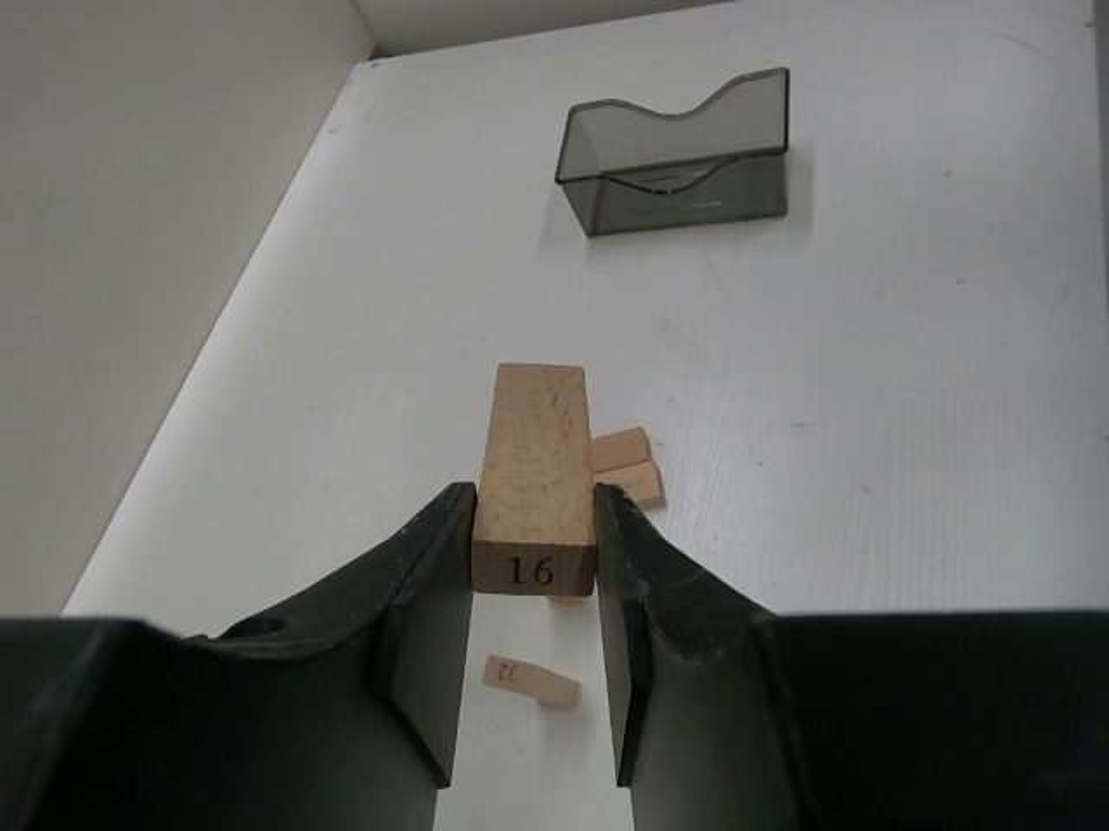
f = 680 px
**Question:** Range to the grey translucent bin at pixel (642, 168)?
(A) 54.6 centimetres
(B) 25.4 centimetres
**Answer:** A

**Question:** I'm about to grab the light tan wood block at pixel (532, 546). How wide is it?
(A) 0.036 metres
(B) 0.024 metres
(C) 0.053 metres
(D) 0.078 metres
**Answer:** B

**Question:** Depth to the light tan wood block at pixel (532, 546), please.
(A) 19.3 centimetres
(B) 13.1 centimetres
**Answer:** B

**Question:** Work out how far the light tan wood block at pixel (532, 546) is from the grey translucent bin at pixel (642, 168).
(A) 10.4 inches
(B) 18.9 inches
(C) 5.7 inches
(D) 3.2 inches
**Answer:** B

